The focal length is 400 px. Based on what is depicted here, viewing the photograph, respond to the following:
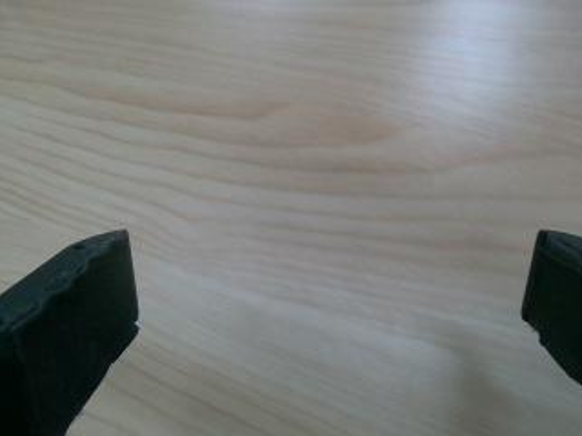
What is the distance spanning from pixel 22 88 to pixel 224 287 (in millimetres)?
159

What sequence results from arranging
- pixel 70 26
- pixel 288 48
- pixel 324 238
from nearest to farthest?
1. pixel 324 238
2. pixel 288 48
3. pixel 70 26

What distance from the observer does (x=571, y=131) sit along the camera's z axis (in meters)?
0.151

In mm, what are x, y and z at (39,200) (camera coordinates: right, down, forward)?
(-100, -7, 157)

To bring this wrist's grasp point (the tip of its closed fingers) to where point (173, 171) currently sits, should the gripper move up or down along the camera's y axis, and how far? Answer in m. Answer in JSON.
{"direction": "up", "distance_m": 0.025}

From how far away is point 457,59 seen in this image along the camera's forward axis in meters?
0.180

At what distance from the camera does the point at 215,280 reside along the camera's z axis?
131mm

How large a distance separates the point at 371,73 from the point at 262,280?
0.110 meters

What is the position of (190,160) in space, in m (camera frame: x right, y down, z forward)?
(-0.041, -0.023, 0.161)

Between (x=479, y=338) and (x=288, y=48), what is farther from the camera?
(x=288, y=48)

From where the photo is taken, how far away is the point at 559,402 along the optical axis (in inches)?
4.09

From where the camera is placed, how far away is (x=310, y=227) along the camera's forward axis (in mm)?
139

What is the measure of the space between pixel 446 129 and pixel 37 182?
0.551 feet

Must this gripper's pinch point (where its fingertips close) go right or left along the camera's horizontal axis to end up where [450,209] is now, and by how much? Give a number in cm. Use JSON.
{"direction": "right", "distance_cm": 4.6}

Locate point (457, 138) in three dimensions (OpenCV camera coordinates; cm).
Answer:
(6.6, -3.1, 15.5)

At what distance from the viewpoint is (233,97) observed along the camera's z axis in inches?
7.06

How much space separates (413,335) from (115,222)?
0.112 m

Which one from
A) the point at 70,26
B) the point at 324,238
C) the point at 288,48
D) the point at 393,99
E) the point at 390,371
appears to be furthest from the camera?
the point at 70,26

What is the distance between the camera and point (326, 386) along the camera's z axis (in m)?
0.111

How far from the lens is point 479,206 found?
0.137 metres

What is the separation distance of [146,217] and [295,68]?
0.098m

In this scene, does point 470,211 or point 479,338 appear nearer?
point 479,338

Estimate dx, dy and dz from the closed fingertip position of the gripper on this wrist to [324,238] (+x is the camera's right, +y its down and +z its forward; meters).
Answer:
(0.001, 0.001, 0.024)

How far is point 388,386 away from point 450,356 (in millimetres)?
20

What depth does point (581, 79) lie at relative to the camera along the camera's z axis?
0.166m

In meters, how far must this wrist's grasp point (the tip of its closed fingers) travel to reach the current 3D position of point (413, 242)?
0.037

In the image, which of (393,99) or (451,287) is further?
(393,99)
